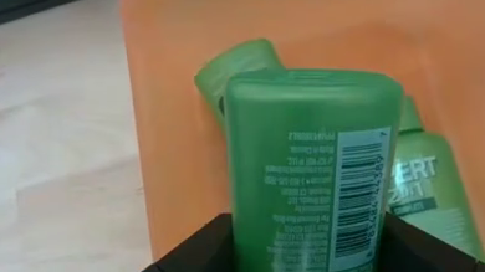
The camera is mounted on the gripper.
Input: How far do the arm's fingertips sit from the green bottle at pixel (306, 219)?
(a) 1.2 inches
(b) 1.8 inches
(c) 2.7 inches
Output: (a)
